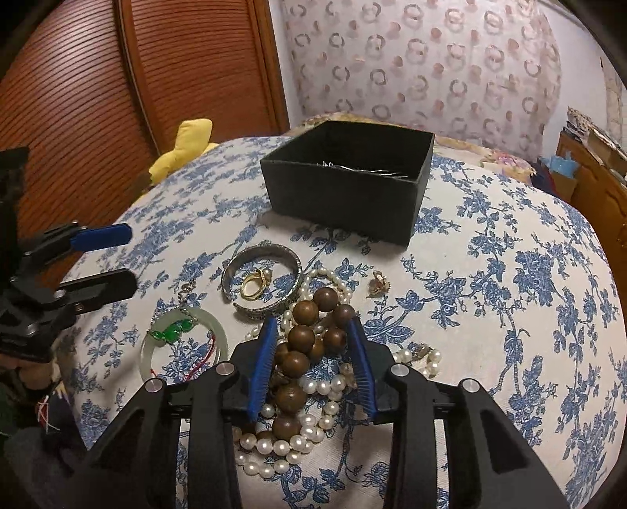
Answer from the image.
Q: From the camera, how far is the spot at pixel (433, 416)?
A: 0.051 m
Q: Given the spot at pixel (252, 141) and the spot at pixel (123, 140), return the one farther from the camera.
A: The spot at pixel (123, 140)
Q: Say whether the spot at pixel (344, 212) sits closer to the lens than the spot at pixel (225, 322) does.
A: No
